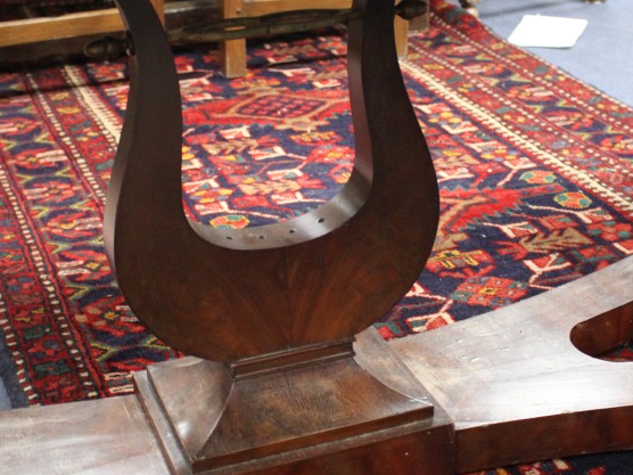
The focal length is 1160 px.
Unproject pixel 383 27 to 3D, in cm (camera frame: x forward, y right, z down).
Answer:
(116, 7, -21)

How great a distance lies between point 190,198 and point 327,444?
95 centimetres

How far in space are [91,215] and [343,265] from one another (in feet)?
2.96

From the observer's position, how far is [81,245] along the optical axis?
1.92 meters

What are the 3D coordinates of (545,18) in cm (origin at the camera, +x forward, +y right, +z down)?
(322, 64, -61)

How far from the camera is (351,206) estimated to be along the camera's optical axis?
123 cm

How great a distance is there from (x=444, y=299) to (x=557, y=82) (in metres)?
1.12

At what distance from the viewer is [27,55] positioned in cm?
278

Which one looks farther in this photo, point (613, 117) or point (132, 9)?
point (613, 117)

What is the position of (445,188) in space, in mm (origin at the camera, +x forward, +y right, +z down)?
(2124, 237, -90)

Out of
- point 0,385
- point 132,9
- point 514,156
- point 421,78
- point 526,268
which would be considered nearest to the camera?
point 132,9

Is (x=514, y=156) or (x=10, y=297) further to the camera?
(x=514, y=156)

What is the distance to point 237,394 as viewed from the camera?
4.04 feet

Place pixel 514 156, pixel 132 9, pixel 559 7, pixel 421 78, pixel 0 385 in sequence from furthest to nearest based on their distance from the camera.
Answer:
pixel 559 7
pixel 421 78
pixel 514 156
pixel 0 385
pixel 132 9

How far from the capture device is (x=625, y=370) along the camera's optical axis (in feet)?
4.51

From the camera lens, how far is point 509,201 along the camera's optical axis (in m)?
2.06

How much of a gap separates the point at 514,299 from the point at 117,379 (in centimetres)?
59

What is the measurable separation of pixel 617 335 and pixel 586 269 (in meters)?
0.29

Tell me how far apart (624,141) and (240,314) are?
1352mm

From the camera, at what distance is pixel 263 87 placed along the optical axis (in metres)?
2.72

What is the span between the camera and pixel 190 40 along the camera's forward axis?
1.13 metres

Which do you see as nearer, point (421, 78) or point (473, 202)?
point (473, 202)

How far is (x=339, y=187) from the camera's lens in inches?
84.1
